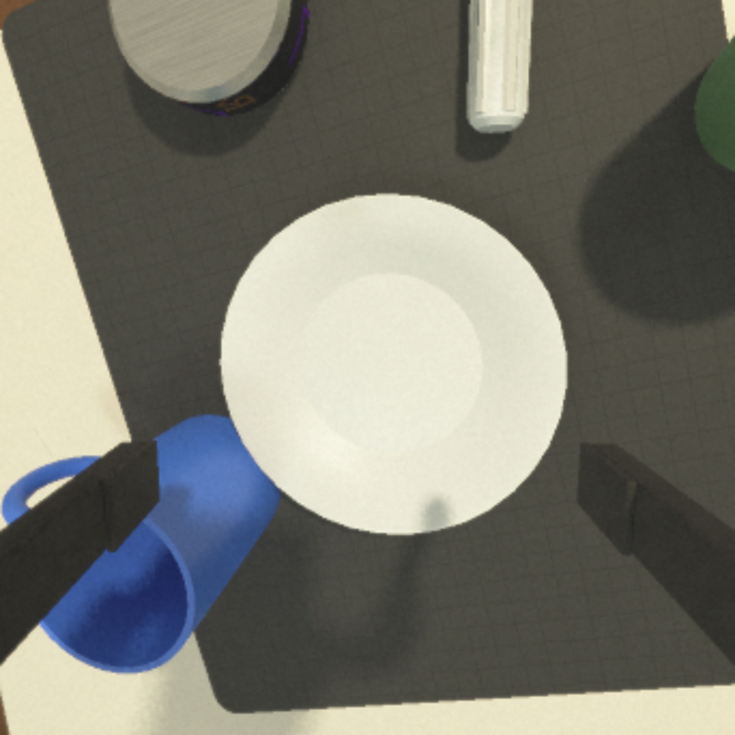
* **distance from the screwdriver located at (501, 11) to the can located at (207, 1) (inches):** 4.8
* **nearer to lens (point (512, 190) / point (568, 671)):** point (512, 190)
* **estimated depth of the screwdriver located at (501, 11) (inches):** 8.1
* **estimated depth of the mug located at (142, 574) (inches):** 10.7
